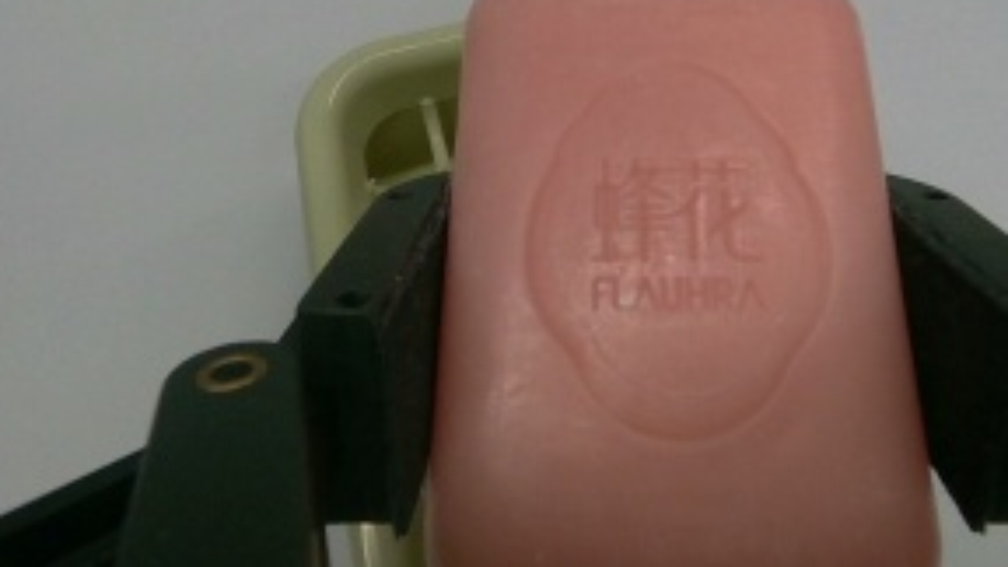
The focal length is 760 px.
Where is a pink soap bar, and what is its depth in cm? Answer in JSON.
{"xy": [684, 460], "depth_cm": 7.2}
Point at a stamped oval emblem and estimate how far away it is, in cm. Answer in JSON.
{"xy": [677, 236], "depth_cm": 7.9}
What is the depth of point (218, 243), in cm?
16.6
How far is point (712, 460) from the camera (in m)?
0.072
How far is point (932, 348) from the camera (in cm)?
7.9
